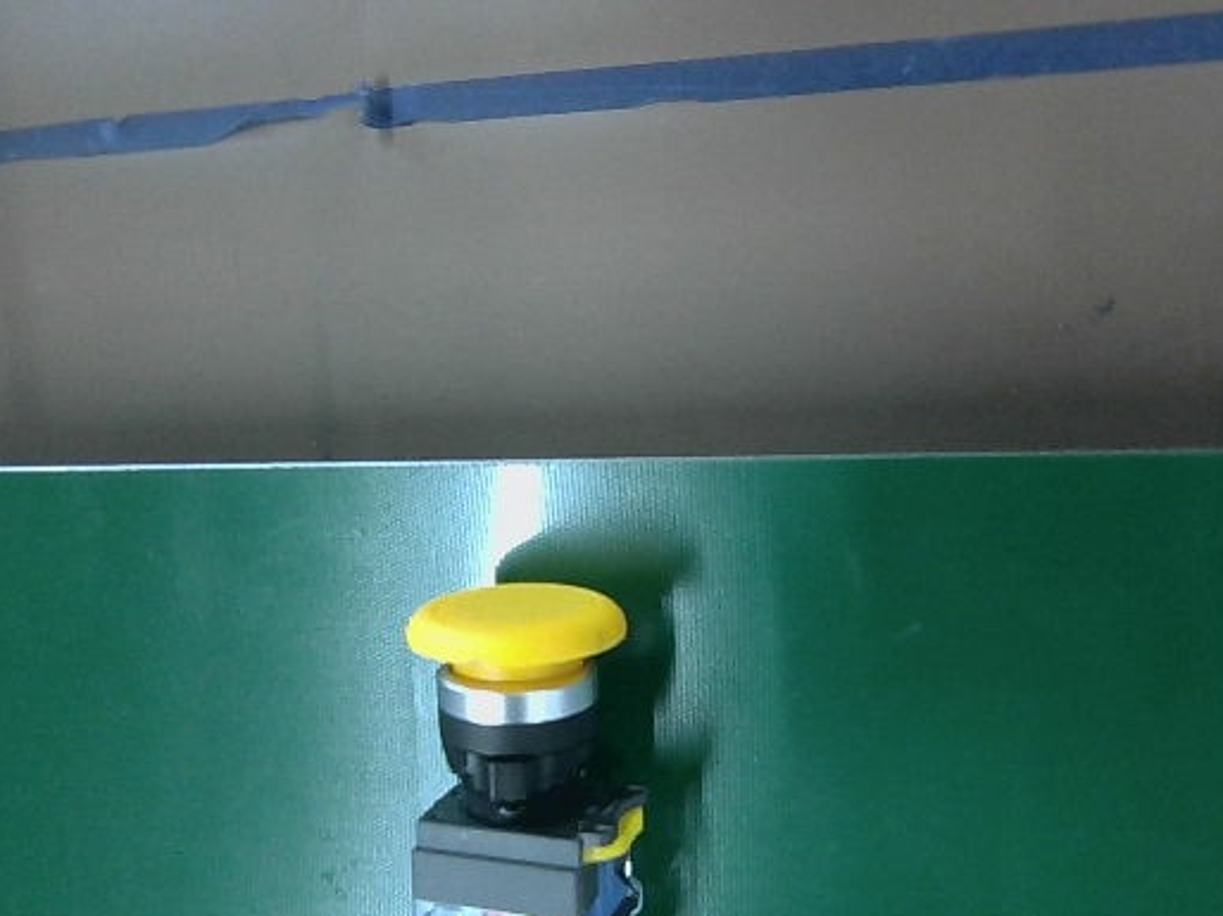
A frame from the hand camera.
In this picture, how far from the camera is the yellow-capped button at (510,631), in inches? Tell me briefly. In camera coordinates, the yellow-capped button at (510,631) has a depth of 7.6 inches.
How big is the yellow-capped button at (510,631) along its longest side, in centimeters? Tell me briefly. The longest measurement of the yellow-capped button at (510,631) is around 4.0 centimeters.
